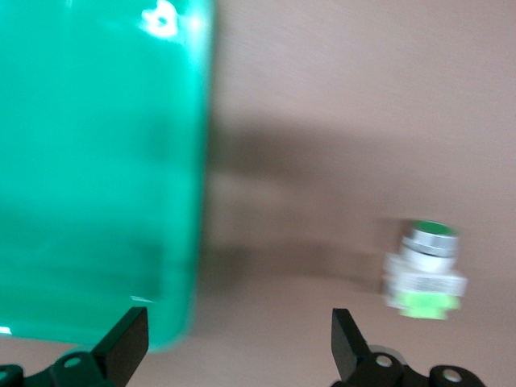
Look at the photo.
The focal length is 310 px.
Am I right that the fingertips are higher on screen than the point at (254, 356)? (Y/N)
Y.
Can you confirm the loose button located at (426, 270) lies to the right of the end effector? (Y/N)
Y.
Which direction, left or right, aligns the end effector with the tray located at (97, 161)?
The tray located at (97, 161)? left.
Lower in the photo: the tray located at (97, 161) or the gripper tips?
The gripper tips are lower in the photo.
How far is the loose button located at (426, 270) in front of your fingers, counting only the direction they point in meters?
Still 0.046 metres.
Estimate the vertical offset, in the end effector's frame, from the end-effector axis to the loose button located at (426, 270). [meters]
Go 0.009 metres up.
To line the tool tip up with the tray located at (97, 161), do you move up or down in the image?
That's a move up.
